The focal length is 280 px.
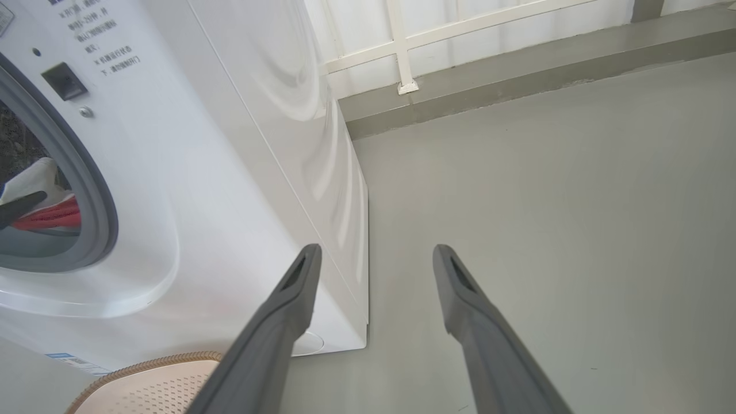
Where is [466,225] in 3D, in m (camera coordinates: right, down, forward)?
(0.200, 0.038, 0.571)

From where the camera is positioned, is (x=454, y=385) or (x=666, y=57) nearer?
(x=454, y=385)

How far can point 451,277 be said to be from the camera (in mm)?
88

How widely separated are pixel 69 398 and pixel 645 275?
107.3 cm

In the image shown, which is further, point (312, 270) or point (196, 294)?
point (196, 294)

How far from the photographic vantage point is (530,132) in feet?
2.37

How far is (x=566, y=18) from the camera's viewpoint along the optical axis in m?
0.90

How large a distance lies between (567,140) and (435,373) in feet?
1.99

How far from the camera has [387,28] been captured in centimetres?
88.3

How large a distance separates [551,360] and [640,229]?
0.28 m

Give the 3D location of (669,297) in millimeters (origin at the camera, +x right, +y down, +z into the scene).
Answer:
(416, 126, 371)

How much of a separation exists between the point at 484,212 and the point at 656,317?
0.30 metres

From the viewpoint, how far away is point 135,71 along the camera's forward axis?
0.17 metres

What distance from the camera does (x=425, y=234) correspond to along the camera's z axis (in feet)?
1.92

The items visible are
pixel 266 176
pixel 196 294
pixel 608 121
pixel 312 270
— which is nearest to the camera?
pixel 312 270

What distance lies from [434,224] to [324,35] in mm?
710

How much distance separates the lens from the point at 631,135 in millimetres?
607

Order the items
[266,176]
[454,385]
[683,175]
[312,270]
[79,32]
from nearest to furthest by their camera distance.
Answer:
[312,270], [79,32], [266,176], [454,385], [683,175]

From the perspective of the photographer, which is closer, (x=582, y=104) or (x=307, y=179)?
(x=307, y=179)

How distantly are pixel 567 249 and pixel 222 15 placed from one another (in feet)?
1.84

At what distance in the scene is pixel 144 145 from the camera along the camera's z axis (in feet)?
0.66

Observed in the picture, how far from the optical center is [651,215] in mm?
463

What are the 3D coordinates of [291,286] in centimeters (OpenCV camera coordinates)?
(-2.2, 2.4, 8.3)
